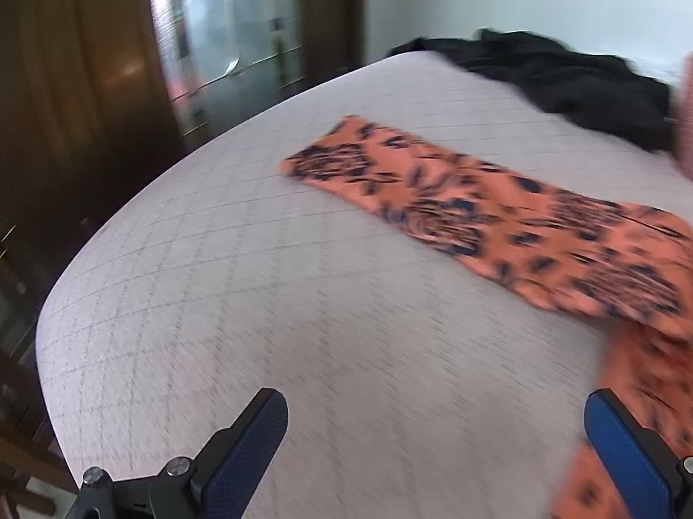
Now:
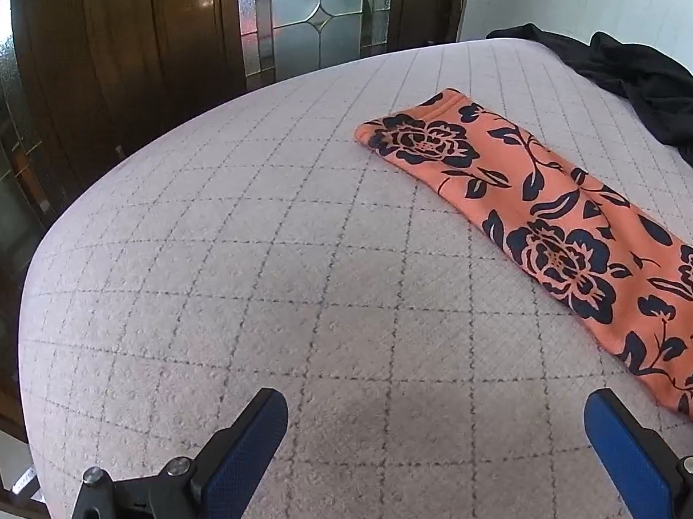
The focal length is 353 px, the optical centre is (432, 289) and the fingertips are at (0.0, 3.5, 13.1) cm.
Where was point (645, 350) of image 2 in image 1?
[514, 269]
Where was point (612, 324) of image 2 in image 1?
[485, 257]
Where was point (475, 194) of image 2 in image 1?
[372, 191]
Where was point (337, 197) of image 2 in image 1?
[274, 217]
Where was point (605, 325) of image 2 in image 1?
[478, 259]
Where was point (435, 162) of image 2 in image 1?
[342, 176]
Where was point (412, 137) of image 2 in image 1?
[324, 161]
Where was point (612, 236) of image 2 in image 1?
[485, 196]
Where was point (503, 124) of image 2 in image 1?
[394, 134]
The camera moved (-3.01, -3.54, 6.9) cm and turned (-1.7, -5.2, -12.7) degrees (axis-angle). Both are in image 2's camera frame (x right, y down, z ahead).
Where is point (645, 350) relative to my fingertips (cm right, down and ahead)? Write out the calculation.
Match in image 1: (514, 269)
Lens distortion: too large to triangulate
Depth by eye ≈ 15.2 cm
Right of the camera ≈ 10.7 cm
Down from the camera ≈ 3.1 cm
Offset = (right, down, depth) - fingertips = (10.7, 3.1, 15.2) - (0.0, 3.5, 13.1) = (10.7, -0.4, 2.1) cm
Would closing now pinch that exact spot? no
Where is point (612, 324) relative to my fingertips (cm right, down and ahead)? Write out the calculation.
Match in image 1: (485, 257)
Lens distortion: too large to triangulate
Depth by eye ≈ 16.1 cm
Right of the camera ≈ 9.1 cm
Down from the camera ≈ 1.8 cm
Offset = (right, down, depth) - fingertips = (9.1, 1.8, 16.1) - (0.0, 3.5, 13.1) = (9.1, -1.7, 3.0) cm
Would closing now pinch that exact spot? no
